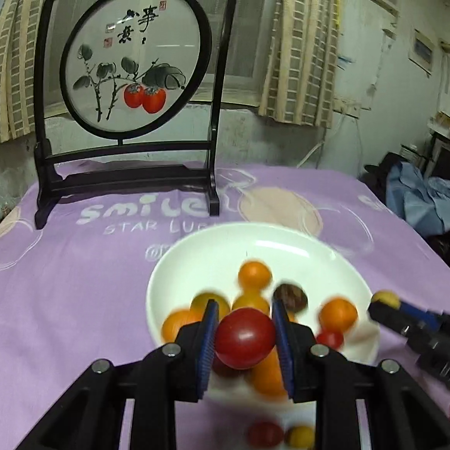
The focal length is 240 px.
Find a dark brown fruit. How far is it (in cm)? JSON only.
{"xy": [291, 296], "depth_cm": 24.6}
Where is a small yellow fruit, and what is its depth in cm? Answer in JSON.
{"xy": [299, 437], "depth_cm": 13.7}
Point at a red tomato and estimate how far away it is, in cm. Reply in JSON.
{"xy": [244, 337], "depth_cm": 9.6}
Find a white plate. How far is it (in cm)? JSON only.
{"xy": [206, 255], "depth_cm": 30.0}
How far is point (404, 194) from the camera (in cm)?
91.3
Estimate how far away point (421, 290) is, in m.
0.30
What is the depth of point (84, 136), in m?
0.79
